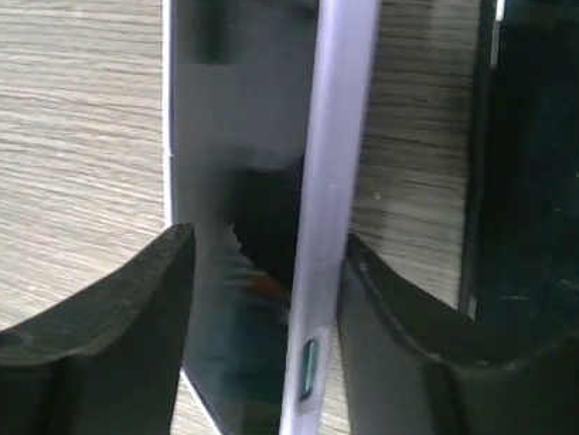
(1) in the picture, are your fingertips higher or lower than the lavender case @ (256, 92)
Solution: Lower
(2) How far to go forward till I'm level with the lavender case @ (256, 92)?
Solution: About 0.009 meters
